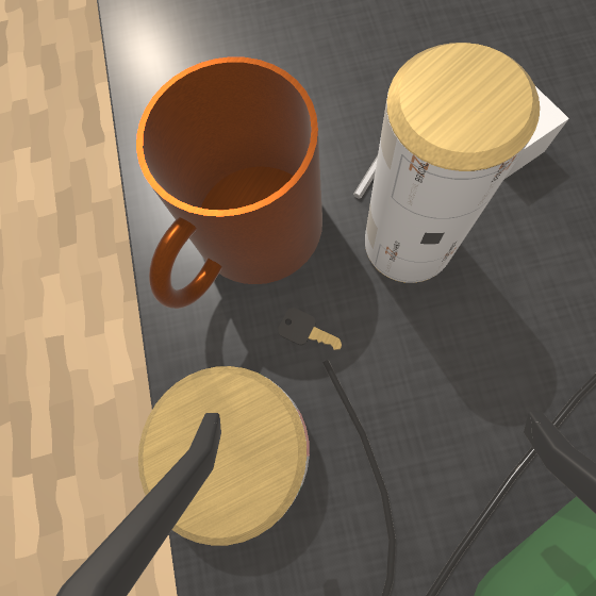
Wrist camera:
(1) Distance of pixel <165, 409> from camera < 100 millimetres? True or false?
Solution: False
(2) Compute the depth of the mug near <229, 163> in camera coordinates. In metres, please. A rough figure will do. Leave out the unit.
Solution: 0.30
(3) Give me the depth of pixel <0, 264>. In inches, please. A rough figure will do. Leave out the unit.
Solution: 42
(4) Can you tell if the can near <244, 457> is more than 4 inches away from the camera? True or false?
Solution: True
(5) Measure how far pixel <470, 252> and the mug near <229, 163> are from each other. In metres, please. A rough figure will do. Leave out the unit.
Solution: 0.16
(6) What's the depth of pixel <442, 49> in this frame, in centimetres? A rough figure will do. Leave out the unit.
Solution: 17
